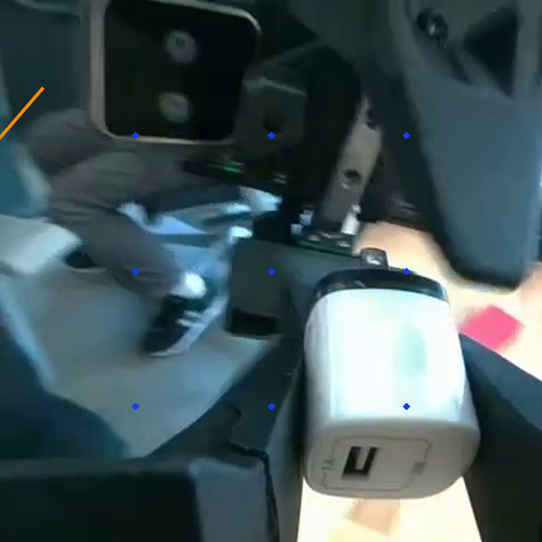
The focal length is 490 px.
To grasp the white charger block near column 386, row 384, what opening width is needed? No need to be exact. Roughly 0.03 meters.
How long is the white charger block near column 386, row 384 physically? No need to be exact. Roughly 0.04 meters.
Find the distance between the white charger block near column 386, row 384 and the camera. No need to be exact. Roughly 0.08 meters.
